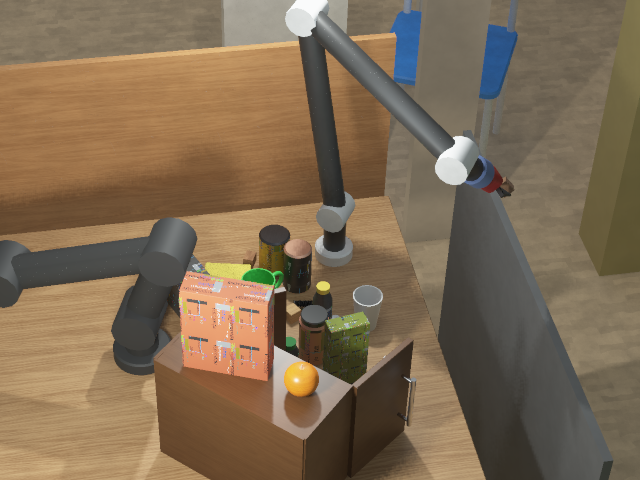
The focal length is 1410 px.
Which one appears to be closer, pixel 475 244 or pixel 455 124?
pixel 475 244

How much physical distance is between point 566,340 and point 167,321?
5.659ft

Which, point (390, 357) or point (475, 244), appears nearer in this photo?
point (390, 357)

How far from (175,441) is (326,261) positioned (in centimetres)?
67.9

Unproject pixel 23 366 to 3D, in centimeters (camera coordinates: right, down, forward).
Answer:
(-66.0, 28.2, 312.9)

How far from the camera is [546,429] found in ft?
10.14

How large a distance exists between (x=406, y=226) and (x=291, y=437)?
86.97 inches

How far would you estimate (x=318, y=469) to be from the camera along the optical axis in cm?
275.9

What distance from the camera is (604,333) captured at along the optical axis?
179.33 inches

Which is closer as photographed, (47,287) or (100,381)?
(100,381)

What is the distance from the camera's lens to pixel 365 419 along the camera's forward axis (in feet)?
9.30

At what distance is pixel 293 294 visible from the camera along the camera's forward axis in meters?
3.32

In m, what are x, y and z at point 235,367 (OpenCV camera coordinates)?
(-0.164, 0.248, 2.730)

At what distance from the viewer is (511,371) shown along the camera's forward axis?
3.31 metres

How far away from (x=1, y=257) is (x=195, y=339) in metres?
0.53

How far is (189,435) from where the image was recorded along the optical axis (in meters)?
2.86

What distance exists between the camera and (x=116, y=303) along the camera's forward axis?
3.28 metres
